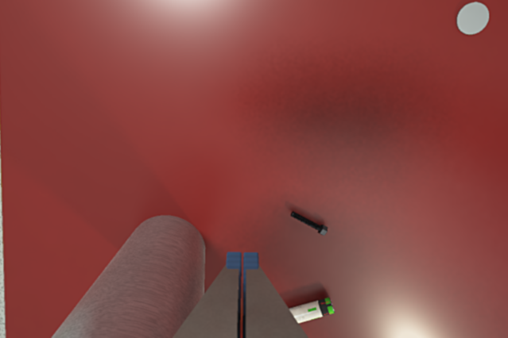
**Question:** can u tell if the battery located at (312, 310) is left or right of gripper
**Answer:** right

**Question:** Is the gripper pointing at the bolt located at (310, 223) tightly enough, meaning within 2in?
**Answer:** no

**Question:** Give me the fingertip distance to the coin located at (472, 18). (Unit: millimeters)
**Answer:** 190mm

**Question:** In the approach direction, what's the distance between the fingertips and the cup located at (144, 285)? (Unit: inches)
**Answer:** 1.2in

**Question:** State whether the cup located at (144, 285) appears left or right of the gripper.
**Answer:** left

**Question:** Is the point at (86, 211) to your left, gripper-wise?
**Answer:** yes

